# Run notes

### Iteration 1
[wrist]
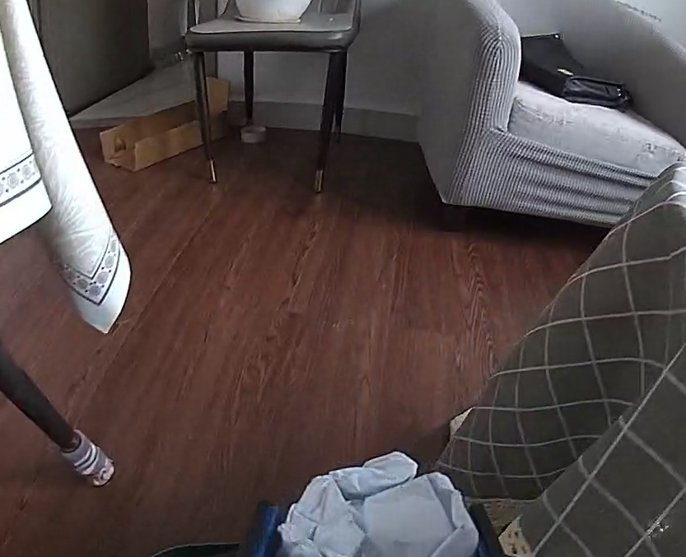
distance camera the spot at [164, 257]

around 105.8 centimetres

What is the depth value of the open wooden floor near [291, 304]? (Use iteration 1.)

around 94.9 centimetres


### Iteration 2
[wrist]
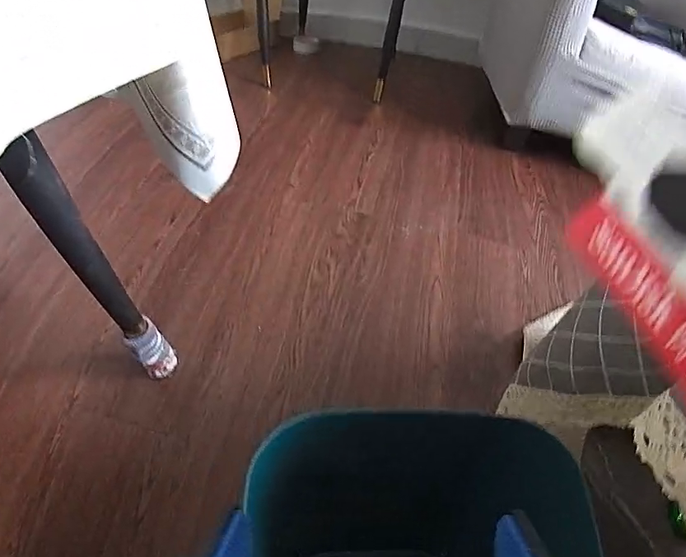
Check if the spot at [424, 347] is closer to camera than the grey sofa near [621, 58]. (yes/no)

yes

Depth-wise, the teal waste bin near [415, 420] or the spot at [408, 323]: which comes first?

the teal waste bin near [415, 420]

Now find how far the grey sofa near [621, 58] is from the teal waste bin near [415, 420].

around 96.1 centimetres

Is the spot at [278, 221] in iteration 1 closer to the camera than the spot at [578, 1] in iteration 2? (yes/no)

no

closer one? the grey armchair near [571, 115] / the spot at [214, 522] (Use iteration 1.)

the spot at [214, 522]


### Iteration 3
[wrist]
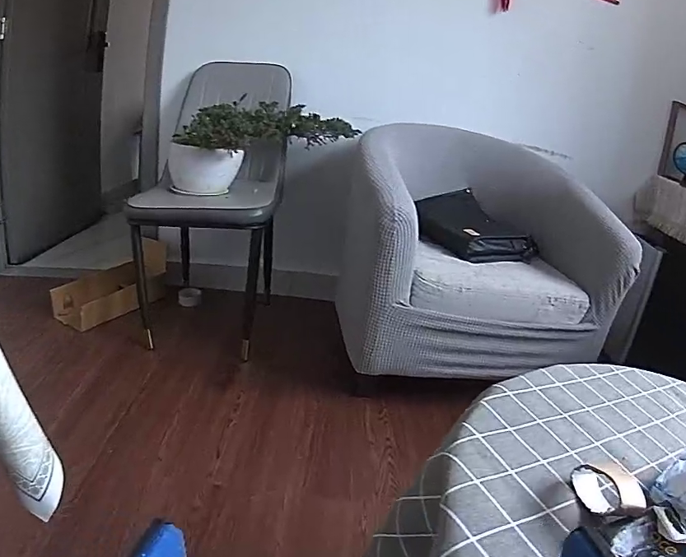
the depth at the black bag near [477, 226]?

around 138.1 centimetres


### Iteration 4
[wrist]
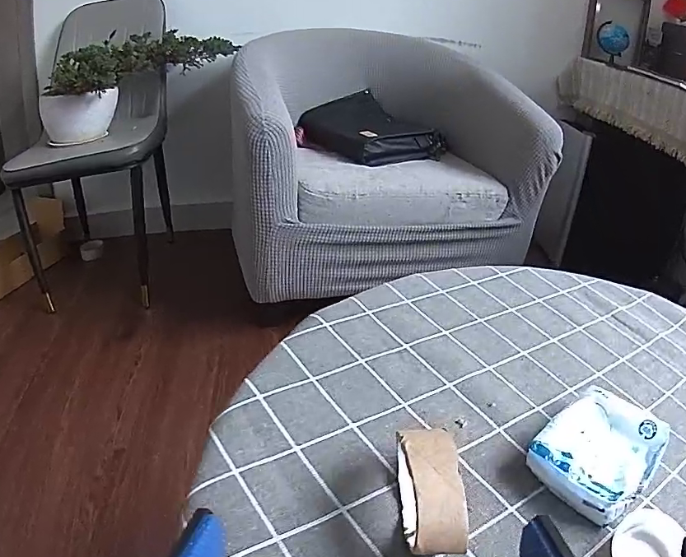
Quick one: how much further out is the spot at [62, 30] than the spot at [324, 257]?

around 19.5 centimetres

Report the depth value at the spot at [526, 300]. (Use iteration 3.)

around 113.9 centimetres

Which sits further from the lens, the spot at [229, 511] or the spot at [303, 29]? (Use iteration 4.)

the spot at [303, 29]

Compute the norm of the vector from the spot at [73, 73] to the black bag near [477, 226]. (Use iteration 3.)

around 212.3 centimetres

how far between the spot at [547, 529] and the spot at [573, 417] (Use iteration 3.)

around 14.4 centimetres

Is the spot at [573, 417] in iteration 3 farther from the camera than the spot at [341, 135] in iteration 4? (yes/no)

no

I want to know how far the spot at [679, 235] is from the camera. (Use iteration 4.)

around 149.8 centimetres

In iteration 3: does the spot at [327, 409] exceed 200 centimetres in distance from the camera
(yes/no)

no

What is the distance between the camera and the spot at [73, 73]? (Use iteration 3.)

around 217.6 centimetres

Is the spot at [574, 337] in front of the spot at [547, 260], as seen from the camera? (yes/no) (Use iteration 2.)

yes

